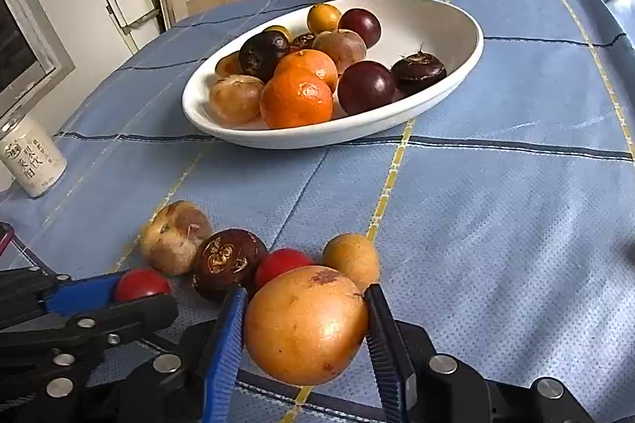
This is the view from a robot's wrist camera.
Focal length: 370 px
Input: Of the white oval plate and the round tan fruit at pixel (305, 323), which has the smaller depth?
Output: The round tan fruit
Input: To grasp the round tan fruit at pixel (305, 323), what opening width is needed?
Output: Roughly 35 millimetres
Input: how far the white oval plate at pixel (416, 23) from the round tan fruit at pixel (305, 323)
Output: Roughly 319 millimetres
